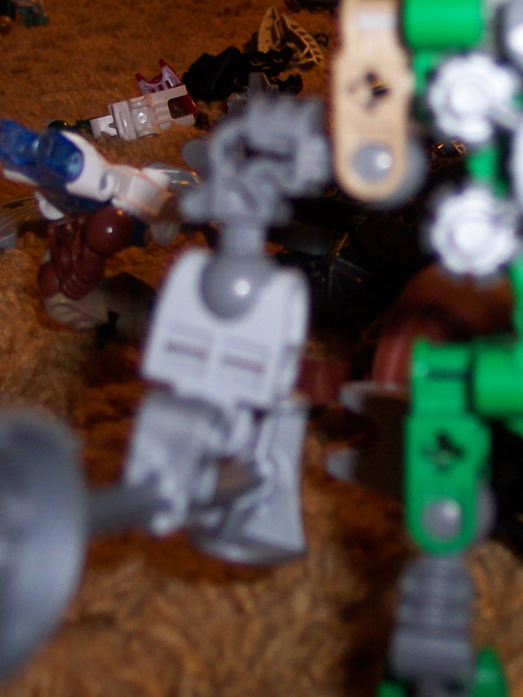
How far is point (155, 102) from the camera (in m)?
0.583
